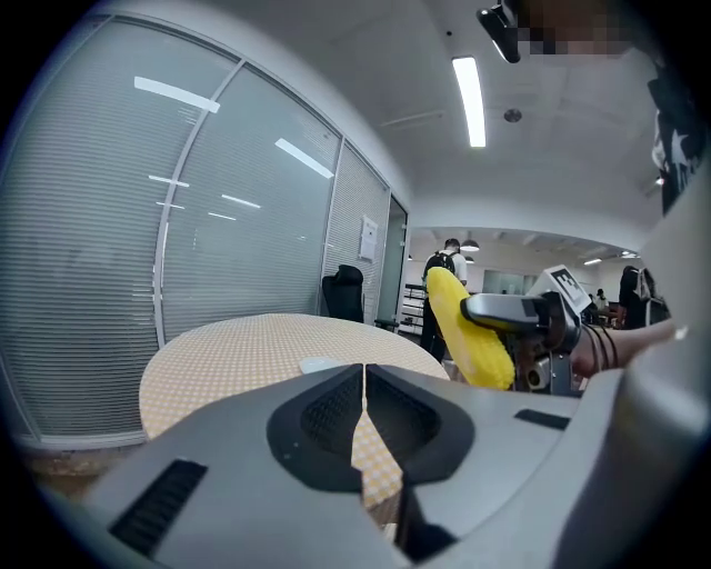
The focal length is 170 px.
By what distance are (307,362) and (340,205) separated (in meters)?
1.38

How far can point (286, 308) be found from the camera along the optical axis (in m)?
1.13

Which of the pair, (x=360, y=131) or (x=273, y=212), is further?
(x=360, y=131)

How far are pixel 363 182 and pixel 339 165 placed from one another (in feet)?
1.39

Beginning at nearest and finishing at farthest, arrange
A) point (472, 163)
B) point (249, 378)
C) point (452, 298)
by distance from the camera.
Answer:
point (452, 298)
point (249, 378)
point (472, 163)

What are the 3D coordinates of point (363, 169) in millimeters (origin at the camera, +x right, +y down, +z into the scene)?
(66, -1278, 1667)

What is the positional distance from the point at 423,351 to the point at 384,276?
197.3 centimetres

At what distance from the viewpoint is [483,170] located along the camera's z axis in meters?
2.24

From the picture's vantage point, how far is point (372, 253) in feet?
6.51

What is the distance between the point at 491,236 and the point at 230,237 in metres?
3.89

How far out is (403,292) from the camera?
9.957 feet

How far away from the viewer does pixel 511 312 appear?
114 mm

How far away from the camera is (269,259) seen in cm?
98.3

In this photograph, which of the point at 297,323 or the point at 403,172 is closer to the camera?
the point at 297,323

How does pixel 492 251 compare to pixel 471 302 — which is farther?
pixel 492 251

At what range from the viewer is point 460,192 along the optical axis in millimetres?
2518

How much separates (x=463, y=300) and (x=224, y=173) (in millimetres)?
1136

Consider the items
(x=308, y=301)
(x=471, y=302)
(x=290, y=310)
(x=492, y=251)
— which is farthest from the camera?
(x=492, y=251)

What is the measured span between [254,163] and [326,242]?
771 mm

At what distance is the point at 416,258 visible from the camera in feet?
11.37

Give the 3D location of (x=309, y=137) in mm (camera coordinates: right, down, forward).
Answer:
(-378, -1144, 1039)

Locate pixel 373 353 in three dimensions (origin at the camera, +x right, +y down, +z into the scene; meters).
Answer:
(0.060, 0.264, 0.602)

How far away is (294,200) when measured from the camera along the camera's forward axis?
3.488 feet
